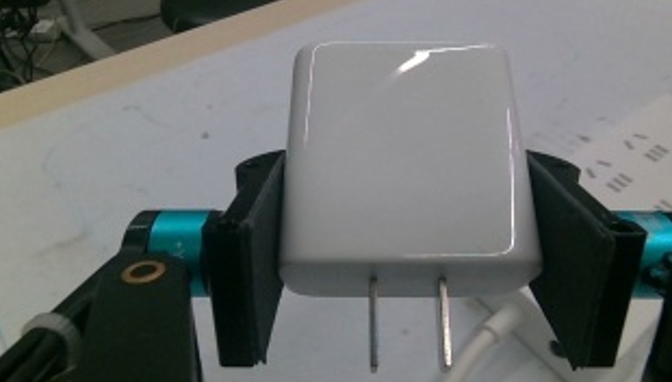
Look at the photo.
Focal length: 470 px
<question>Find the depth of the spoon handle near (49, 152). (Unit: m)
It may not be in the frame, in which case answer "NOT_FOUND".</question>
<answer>NOT_FOUND</answer>
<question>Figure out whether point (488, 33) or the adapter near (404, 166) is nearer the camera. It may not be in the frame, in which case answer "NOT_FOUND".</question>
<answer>the adapter near (404, 166)</answer>
